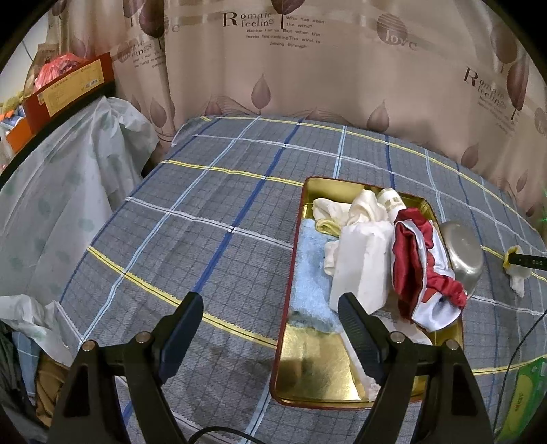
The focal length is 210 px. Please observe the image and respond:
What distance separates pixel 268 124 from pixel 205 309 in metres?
0.41

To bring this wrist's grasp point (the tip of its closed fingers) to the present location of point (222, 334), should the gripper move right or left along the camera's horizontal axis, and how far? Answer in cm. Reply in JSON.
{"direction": "left", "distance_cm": 4.5}

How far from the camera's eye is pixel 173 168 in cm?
34.3

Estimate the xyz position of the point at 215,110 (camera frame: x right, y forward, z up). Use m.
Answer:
(-0.154, 0.501, 0.351)

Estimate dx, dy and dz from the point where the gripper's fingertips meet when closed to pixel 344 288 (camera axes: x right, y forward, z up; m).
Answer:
(0.058, 0.021, -0.006)

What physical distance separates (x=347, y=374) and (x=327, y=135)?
42.7cm

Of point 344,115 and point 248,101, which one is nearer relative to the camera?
point 344,115

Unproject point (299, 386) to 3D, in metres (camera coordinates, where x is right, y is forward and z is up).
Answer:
(0.026, 0.147, -0.131)

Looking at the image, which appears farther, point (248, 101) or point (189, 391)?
point (248, 101)

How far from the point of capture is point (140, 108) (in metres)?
0.53

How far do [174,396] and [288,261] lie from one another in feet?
0.61

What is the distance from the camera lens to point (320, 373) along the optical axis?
155 mm

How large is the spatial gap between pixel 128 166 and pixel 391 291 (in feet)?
2.72

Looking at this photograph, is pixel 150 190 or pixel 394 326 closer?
pixel 394 326

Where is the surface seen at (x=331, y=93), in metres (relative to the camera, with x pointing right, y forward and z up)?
(0.136, 0.373, 0.315)

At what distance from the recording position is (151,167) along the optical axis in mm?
756

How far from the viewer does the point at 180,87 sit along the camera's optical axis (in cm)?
38.2

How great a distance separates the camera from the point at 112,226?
0.26 meters

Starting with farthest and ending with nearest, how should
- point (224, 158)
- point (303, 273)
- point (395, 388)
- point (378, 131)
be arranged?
1. point (378, 131)
2. point (224, 158)
3. point (303, 273)
4. point (395, 388)

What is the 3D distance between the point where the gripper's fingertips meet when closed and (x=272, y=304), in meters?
0.08

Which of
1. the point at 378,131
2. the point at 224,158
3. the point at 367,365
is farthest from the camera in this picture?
the point at 378,131

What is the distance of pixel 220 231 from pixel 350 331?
0.20 meters

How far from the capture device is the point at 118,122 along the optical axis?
0.51 meters

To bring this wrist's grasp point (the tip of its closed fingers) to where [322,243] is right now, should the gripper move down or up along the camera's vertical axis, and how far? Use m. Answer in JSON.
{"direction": "up", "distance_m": 0.028}

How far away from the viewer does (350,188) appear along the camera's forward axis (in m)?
0.24

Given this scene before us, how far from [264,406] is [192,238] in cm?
20.3

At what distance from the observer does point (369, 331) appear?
0.08 metres
